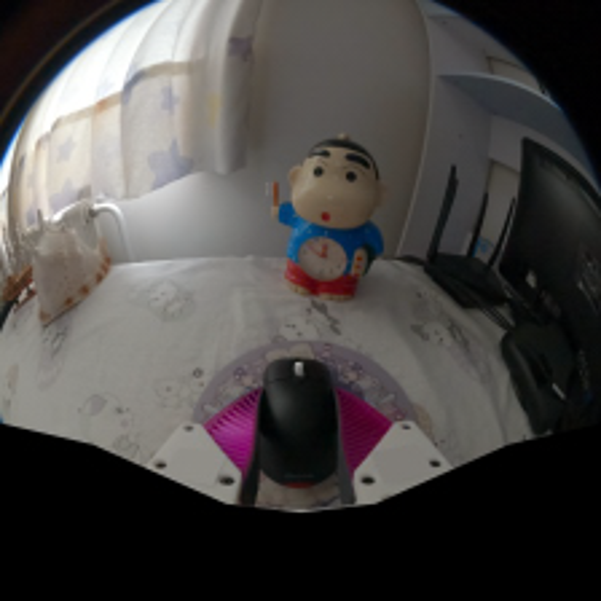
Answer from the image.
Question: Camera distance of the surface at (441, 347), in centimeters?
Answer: 28.8 centimeters

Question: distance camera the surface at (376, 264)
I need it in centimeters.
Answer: 43.7 centimeters

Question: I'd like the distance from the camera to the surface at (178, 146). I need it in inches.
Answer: 15.6 inches

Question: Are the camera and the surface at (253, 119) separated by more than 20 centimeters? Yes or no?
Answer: Yes

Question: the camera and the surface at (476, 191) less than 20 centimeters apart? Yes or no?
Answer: No

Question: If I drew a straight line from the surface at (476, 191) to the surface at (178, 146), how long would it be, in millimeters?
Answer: 863 millimeters

